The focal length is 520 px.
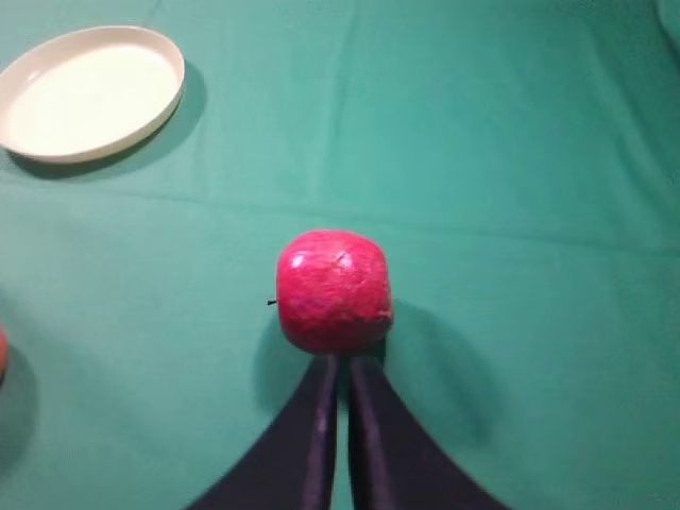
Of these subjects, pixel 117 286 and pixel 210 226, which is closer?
pixel 117 286

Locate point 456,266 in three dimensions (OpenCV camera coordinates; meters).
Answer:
(0.085, 0.014, 0.381)

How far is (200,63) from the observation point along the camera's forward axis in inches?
21.01

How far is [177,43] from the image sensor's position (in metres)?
0.555

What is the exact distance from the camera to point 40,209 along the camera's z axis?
43.6cm

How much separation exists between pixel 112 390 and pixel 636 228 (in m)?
0.386

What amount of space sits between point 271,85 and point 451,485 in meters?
0.482

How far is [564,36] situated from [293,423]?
544 millimetres

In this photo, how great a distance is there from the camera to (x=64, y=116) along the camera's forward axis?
0.494 meters

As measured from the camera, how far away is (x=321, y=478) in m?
0.074

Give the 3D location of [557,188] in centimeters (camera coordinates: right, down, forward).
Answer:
(17.2, -4.6, 41.5)

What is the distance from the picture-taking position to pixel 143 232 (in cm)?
41.6

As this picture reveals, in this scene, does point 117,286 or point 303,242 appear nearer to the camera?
point 303,242

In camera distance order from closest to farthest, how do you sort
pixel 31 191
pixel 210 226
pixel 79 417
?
pixel 79 417, pixel 210 226, pixel 31 191

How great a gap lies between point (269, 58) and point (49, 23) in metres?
0.269

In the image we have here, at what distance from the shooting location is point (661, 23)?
52.0cm

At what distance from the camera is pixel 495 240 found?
391 millimetres

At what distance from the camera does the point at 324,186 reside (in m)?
0.431

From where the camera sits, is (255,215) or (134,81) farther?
(134,81)

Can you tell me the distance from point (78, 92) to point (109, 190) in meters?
0.138

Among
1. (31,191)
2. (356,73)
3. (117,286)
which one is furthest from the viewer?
(356,73)

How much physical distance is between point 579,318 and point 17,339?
387mm

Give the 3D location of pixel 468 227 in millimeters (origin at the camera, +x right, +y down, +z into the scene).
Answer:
(98, -14, 399)
